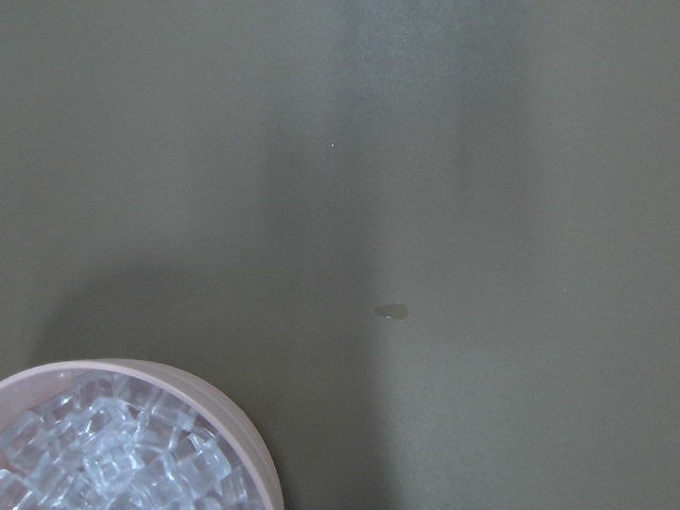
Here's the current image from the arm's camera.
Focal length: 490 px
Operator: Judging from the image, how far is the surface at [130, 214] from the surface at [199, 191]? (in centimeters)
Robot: ~5.3 cm.
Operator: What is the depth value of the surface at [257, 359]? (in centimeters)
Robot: ~33.8 cm.
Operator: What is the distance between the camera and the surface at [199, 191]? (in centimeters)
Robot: ~33.9 cm.
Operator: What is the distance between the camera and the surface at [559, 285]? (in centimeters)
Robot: ~31.4 cm.
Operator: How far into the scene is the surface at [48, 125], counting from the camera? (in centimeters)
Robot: ~35.0 cm.
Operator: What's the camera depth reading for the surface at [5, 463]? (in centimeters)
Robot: ~29.6 cm.
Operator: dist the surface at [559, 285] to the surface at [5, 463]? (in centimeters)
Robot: ~36.0 cm.
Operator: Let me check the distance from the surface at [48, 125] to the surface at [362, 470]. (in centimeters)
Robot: ~32.7 cm.
